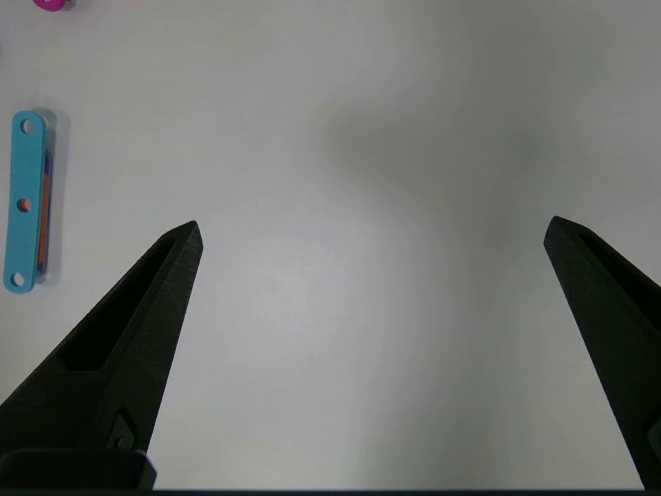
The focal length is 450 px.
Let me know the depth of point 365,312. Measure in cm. 29.8
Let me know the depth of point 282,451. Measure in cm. 31.7
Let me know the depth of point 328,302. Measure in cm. 29.9
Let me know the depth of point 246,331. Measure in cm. 30.6
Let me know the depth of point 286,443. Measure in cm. 31.5
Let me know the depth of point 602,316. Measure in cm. 9.7
